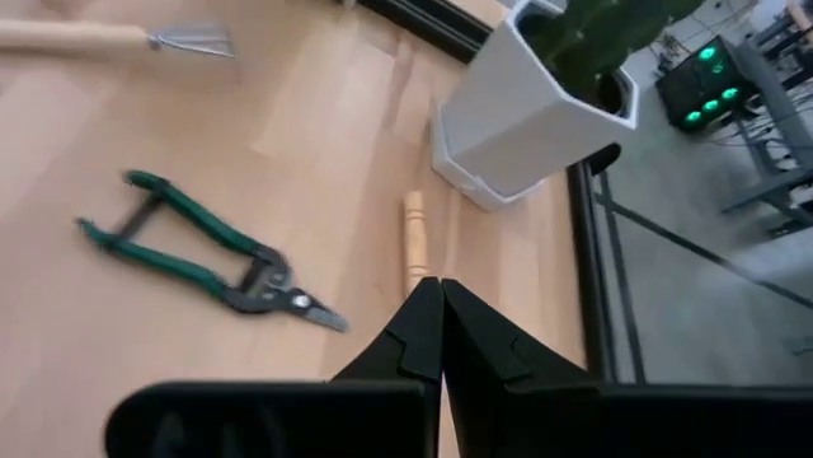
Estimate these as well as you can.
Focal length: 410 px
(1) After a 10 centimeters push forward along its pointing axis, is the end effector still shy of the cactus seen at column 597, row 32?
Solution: Yes
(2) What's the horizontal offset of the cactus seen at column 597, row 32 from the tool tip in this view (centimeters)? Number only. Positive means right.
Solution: 12.5
